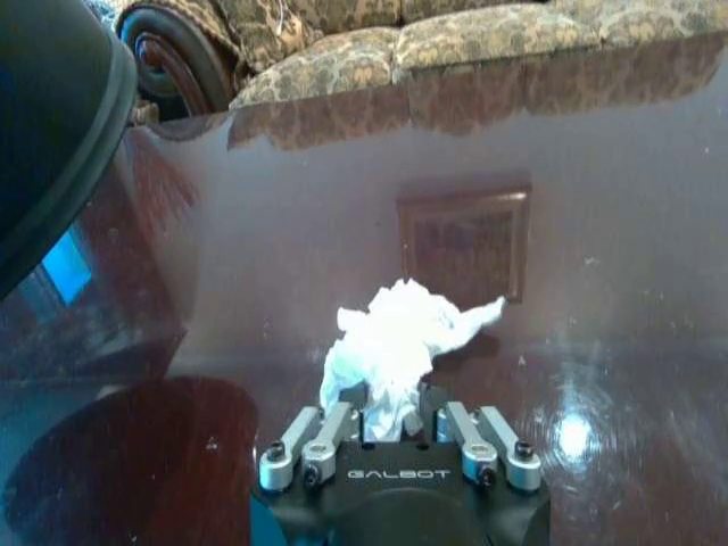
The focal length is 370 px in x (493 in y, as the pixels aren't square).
> From where this photo was taken, how far away is the spot at pixel 623,129? Report lengths in centimeters.
44.2 centimetres
> From where this photo was taken, how far away is the spot at pixel 428,48? Report lengths in centimeters.
104.3 centimetres
> From where this photo was taken, how far away is the spot at pixel 179,105? Report lengths in centimeters.
122.2 centimetres
> From where this photo was taken, how far away is the spot at pixel 398,25? Report lengths in centimeters.
147.3 centimetres
> From where this photo was taken, how far away is the spot at pixel 581,120? Report lengths in centimeters.
48.1 centimetres
> From where this photo was taken, how far away is the spot at pixel 163,91? Report lengths in centimeters.
119.1 centimetres
